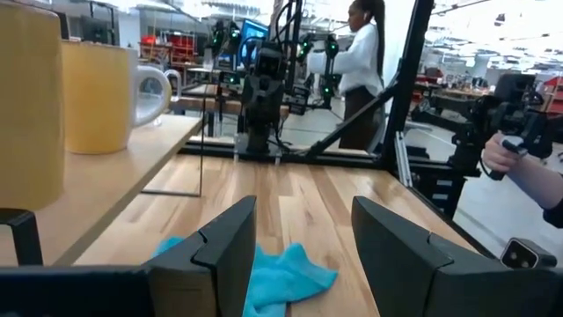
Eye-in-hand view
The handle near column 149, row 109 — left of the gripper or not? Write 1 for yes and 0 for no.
1
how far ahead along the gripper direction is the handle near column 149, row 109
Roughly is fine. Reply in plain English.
The handle near column 149, row 109 lies ahead of the gripper tips, along the gripper axis, by 22 cm.
